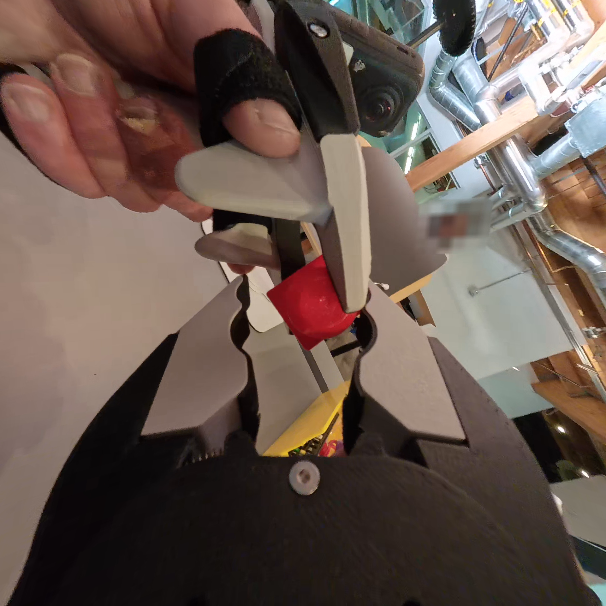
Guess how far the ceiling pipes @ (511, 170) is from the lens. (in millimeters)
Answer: About 2547 mm
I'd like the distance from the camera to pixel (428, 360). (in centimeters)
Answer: About 8.1 cm
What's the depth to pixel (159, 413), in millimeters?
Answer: About 65 mm
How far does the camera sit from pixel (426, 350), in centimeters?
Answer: About 8.5 cm
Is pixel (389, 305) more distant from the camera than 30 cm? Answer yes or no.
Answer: No
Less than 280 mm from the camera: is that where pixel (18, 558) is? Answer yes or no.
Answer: Yes
